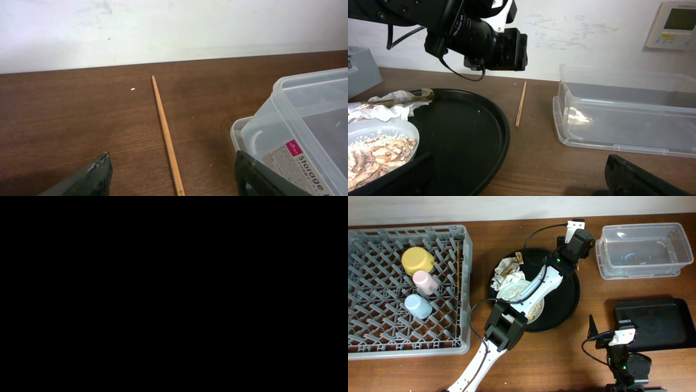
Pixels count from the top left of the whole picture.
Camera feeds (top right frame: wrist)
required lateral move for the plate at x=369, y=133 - left
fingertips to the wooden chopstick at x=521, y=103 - 38.5 centimetres
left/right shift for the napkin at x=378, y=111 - 28.6 centimetres to the left
